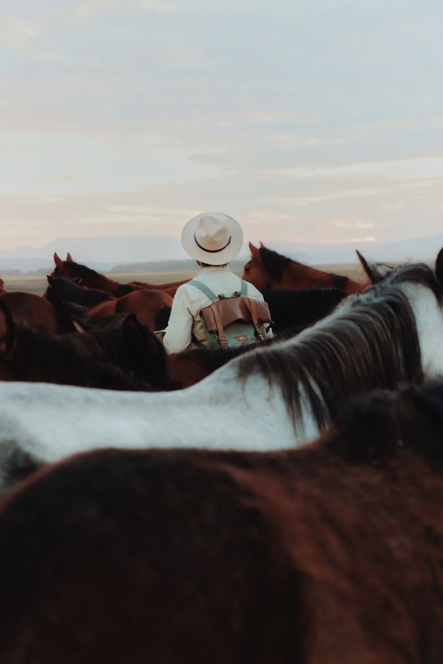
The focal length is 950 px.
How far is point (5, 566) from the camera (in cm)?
262.4
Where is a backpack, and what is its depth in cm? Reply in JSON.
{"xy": [233, 318], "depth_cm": 466.8}
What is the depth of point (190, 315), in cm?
478.4
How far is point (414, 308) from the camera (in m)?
3.736
